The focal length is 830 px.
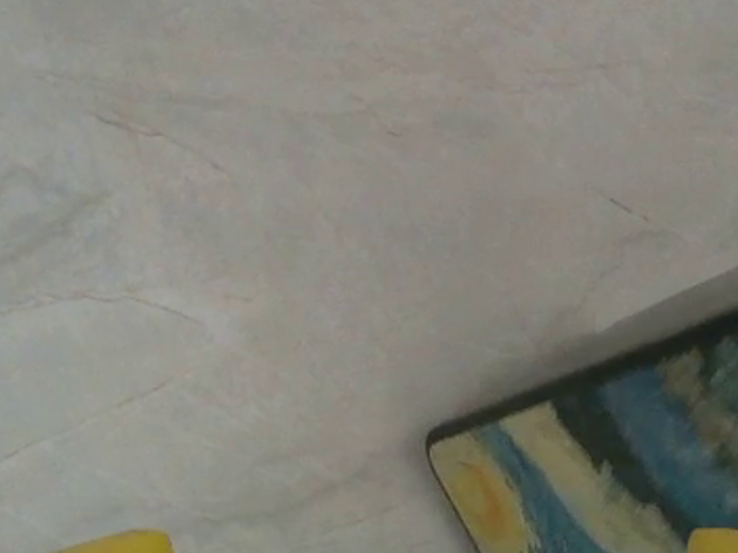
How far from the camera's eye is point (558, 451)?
0.658 feet

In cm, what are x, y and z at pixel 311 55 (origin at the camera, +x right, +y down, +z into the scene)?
(-2.1, -8.3, 30.8)

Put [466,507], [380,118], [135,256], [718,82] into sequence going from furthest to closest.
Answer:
[718,82]
[380,118]
[135,256]
[466,507]

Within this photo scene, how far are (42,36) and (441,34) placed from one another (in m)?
0.145

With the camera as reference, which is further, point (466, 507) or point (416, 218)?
point (416, 218)

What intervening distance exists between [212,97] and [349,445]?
13.3 centimetres

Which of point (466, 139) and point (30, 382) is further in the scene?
point (466, 139)

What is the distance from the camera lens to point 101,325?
0.278 meters

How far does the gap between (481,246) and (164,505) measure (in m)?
0.140

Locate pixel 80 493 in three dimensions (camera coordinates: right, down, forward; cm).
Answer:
(-9.1, 6.8, 26.7)

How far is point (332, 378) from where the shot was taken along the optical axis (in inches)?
11.18

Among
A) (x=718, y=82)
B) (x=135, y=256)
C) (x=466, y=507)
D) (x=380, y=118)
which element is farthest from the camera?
(x=718, y=82)

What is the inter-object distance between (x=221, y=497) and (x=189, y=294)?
6.8 centimetres

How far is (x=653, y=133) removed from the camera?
32.0 centimetres

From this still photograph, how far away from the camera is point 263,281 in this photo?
0.288 metres

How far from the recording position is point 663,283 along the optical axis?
1.005ft

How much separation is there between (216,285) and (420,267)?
71mm

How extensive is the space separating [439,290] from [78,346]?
0.123 meters

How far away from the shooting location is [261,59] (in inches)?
12.02

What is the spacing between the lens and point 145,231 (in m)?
0.287

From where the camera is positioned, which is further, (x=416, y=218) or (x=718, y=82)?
(x=718, y=82)

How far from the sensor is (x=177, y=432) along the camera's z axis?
27.4 cm

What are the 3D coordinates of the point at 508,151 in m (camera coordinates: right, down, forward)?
(0.053, -0.047, 0.310)
